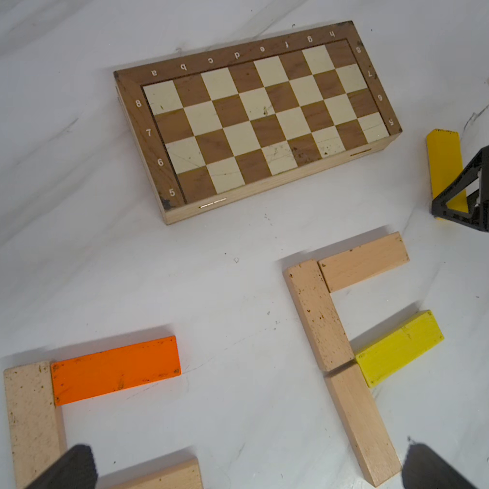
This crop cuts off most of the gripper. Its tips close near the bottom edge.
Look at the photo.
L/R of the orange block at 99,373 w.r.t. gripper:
Left
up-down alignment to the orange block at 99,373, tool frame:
Down 7.7 cm
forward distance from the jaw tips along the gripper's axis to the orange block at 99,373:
12.2 cm
